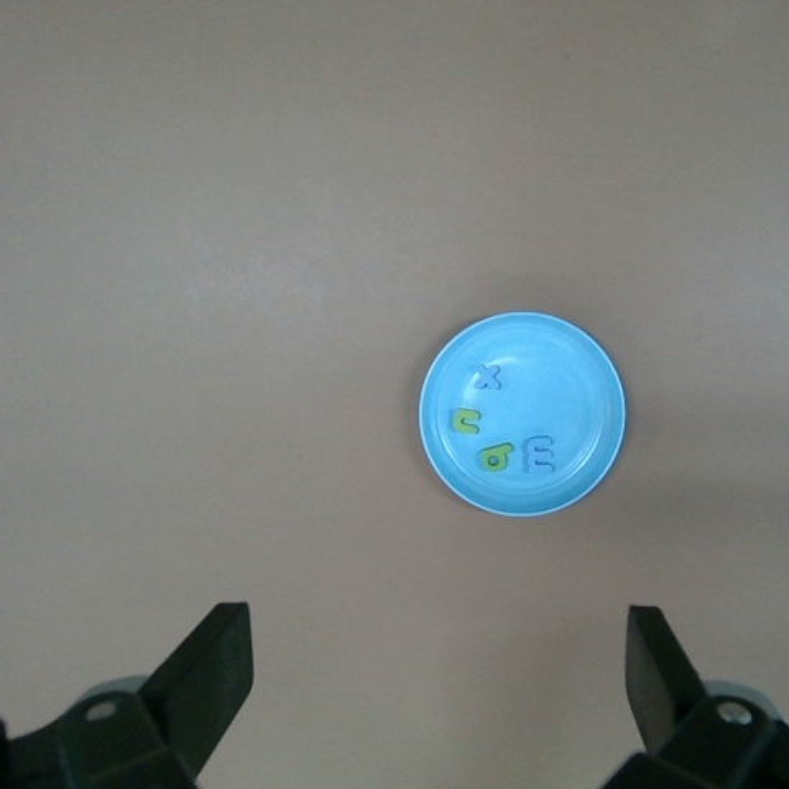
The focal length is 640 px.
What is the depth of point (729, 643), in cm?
66.9
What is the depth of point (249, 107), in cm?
61.4
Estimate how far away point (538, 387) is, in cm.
63.6
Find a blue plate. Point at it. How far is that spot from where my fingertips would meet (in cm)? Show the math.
Where the fingertips would meet: pixel (438, 642), depth ~ 16.4 cm
Blue plate: pixel (523, 411), depth ~ 63.9 cm
Forward = object depth - fingertip depth = 63.9 - 16.4 = 47.5 cm
Right of the fingertips ~ 5.5 cm
Down from the fingertips ~ -5.2 cm
Distance = sqrt(forward**2 + right**2 + down**2) = sqrt(47.5**2 + 5.5**2 + (-5.2)**2) = 48.1 cm
